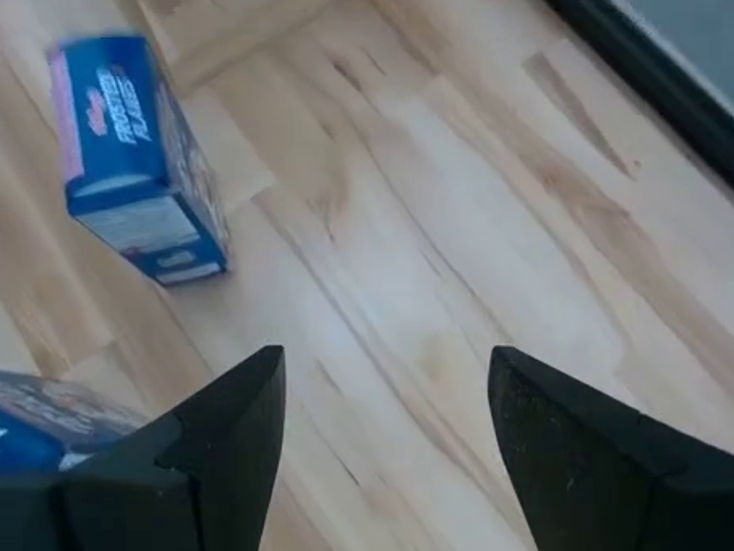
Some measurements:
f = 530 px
Depth to the spot at pixel (331, 44), please. Roughly is fine. Don't use digits. -> three hundred fifty-two millimetres
Tell me if the spot at pixel (451, 99) is nearer to the camera than 790 millimetres. -> yes
Less than 100 millimetres between the lens and the spot at pixel (443, 318)? -> no
